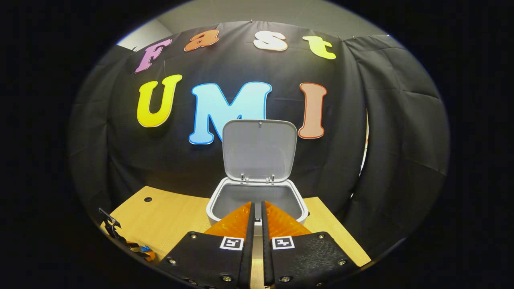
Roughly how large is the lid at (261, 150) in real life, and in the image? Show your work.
True size ~ 19.7 cm
Opposite edges: (223, 150), (295, 151)
Apparent size = sqrt((295 - 223)**2 + (151 - 150)**2) = 72 px
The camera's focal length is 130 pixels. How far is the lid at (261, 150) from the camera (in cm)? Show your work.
Distance from the camera = focal length * true size / apparent size = 130 * 19.7 / 72 = 35.6 cm
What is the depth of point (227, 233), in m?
0.08
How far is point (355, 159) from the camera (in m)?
0.54
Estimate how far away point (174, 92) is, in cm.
44.4
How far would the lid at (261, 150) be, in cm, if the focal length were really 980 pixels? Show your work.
Distance from the camera = focal length * true size / apparent size = 980 * 19.7 / 72 = 268.1 cm
